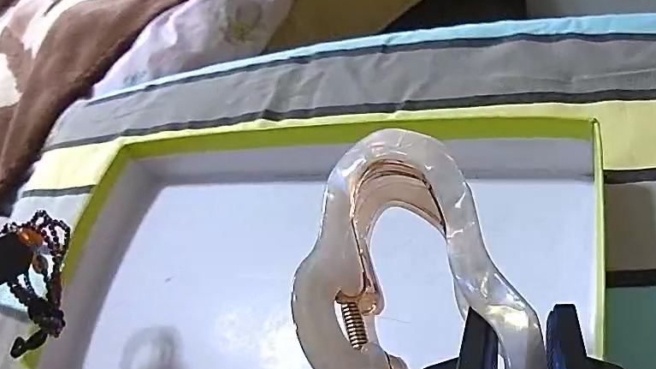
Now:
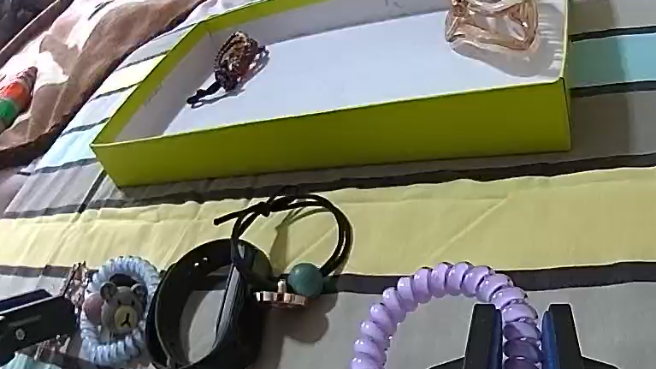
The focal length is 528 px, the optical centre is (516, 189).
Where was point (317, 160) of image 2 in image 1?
out of view
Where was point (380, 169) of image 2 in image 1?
out of view
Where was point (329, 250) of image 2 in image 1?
out of view
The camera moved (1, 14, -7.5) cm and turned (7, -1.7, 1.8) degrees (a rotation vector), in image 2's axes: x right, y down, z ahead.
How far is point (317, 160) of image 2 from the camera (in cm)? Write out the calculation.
In image 1: out of view, so can't triangulate
Estimated depth: about 22.3 cm
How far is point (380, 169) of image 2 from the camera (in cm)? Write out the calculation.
In image 1: out of view, so can't triangulate
Estimated depth: about 22.1 cm
